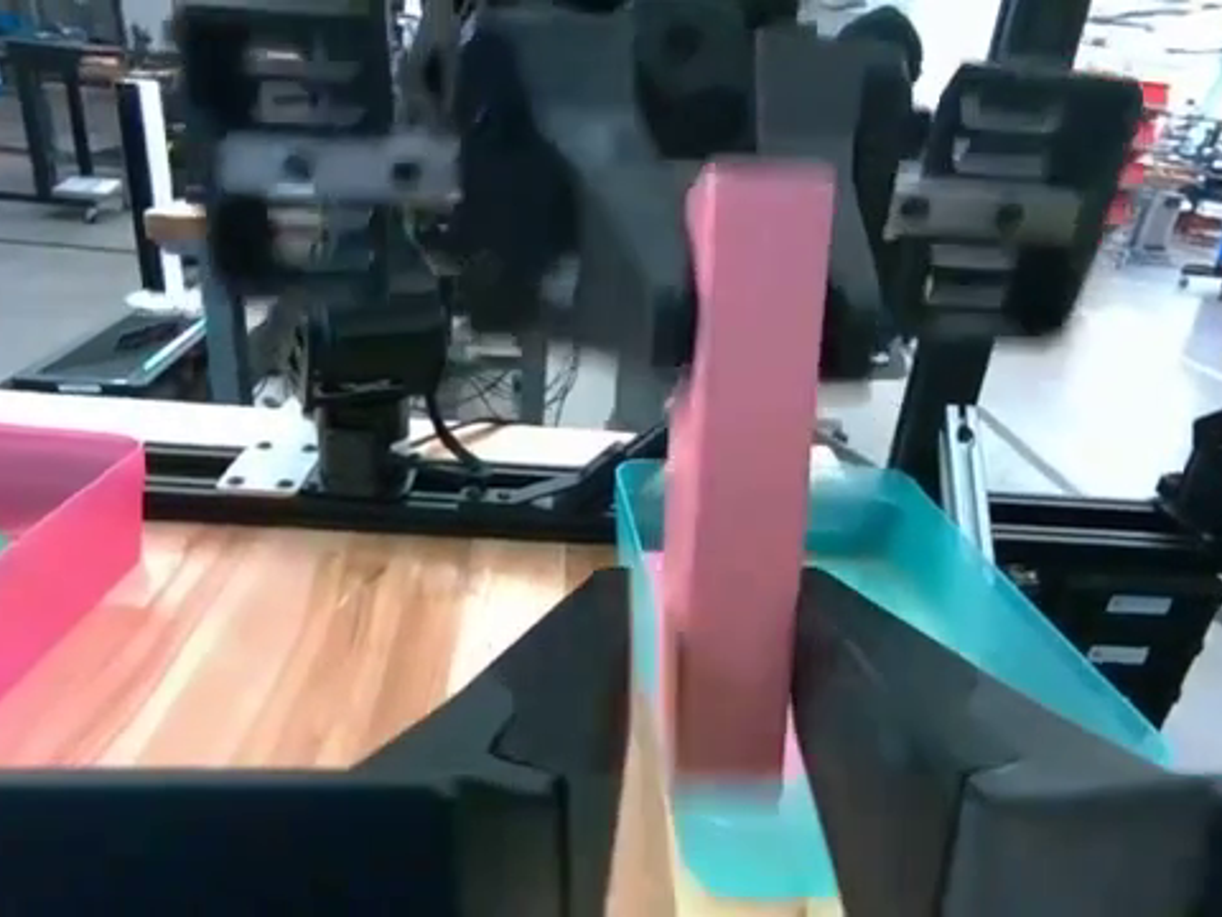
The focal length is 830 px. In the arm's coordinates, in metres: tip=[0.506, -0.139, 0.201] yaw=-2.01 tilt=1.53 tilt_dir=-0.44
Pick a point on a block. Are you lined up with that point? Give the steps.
Block: at (737, 689)
Spot straight below the gripper: (715, 610)
Offset right in the picture ≈ 0.001 m
Offset up in the picture ≈ -0.015 m
Picture right, in the arm's axes = (cos(yaw), sin(yaw)) = (cos(-2.01), sin(-2.01)) = (-0.425, -0.905)
Picture up, in the arm's axes = (-sin(yaw), cos(yaw)) = (0.905, -0.425)
Move = offset right × picture right + offset up × picture up = 0.001 × (-0.425, -0.905) + (-0.015) × (0.905, -0.425) = (-0.014, 0.005) m
Goal = tip + move = (0.506, -0.139) + (-0.014, 0.005) = (0.492, -0.134) m
Length of the move = √((-0.014)² + 0.005²) = 0.015 m
Lined up (within 0.02 m)? 0.015 < 0.02, so yes
